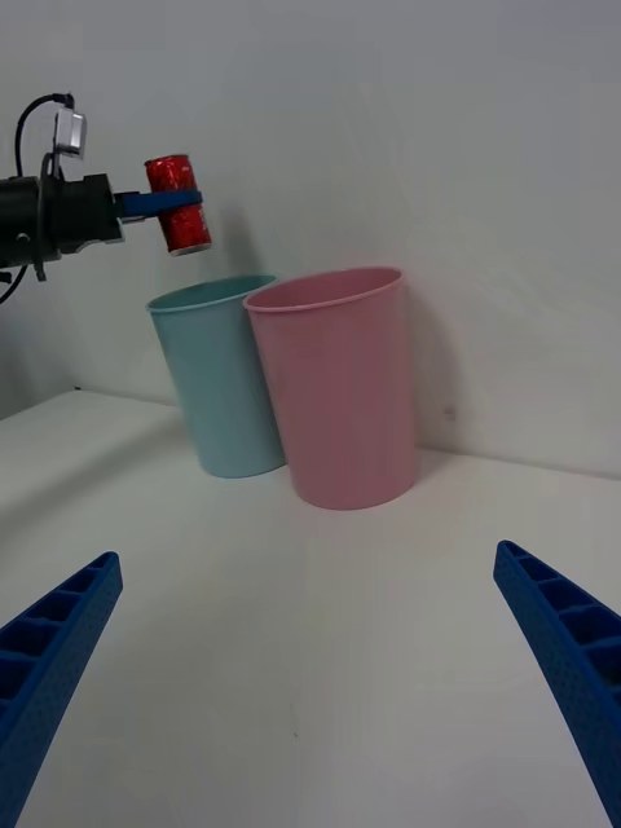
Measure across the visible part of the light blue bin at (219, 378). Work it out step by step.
Actual size ≈ 26.1 cm
Edges: (210, 281), (220, 476)
Size in the image = √((220 - 210)² + (476 - 281)²) = 195 px
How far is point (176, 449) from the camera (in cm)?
75.9
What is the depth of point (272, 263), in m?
0.65
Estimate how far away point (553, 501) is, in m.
0.49
